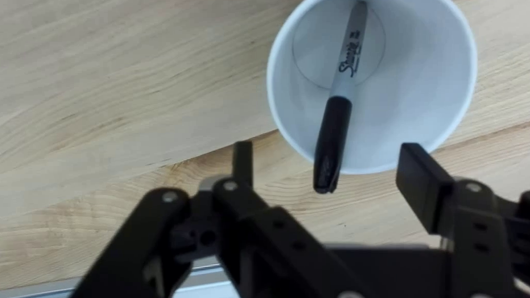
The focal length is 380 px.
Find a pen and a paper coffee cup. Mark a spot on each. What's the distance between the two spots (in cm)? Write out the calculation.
Pen: at (332, 135), depth: about 17.3 cm
Paper coffee cup: at (419, 53), depth: about 20.8 cm
Difference across the image: about 7.0 cm
Depth difference = 20.8 - 17.3 = 3.5 cm
Distance = sqrt(difference across the image^2 + depth difference^2) = sqrt(7.0^2 + 3.5^2) = 7.8 cm
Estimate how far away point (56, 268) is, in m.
0.352
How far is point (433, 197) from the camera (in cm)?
13.2
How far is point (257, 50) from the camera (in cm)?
26.8
